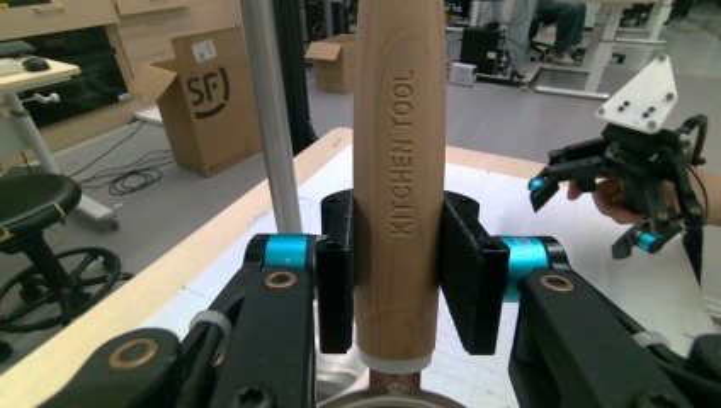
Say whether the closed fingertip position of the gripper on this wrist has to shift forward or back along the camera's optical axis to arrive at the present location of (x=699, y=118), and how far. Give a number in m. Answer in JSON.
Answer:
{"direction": "forward", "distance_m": 0.215}

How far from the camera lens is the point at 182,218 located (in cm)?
157.4

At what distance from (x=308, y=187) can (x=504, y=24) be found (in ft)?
10.097

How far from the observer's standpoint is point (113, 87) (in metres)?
2.363

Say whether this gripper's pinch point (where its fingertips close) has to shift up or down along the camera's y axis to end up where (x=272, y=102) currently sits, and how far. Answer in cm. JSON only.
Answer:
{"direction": "up", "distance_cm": 6.9}

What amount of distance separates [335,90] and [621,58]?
9.535 feet

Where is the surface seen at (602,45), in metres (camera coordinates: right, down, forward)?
(1.738, -1.144, 2.629)

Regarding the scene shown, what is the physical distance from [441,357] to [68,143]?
2.654m

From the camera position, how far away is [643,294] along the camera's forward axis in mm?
383

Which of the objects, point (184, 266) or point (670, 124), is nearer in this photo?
point (184, 266)

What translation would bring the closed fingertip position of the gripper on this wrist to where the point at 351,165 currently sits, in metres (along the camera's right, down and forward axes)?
(-0.026, -0.072, 0.509)

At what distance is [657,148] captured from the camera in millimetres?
331

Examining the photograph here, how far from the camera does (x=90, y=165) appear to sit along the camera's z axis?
197.7cm

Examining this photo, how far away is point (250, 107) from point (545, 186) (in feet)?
5.922

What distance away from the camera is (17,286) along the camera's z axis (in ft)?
3.927

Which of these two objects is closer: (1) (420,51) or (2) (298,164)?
(1) (420,51)

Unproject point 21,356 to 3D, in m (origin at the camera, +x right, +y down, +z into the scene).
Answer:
(-0.919, 0.412, 0.995)

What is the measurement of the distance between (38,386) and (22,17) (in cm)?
236.8

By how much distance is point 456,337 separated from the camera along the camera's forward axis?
343 mm

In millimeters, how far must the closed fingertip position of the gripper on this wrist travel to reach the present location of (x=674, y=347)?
372

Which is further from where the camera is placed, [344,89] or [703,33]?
[703,33]

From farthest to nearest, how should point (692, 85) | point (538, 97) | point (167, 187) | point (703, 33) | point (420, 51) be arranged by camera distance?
point (703, 33) → point (692, 85) → point (538, 97) → point (167, 187) → point (420, 51)

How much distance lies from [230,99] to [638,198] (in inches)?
70.93

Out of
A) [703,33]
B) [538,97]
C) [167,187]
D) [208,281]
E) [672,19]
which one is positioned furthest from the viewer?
[672,19]

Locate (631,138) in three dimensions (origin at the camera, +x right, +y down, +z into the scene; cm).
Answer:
(25.3, -6.1, 34.1)

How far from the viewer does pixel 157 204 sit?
1665 millimetres

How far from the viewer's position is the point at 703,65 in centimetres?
346.3
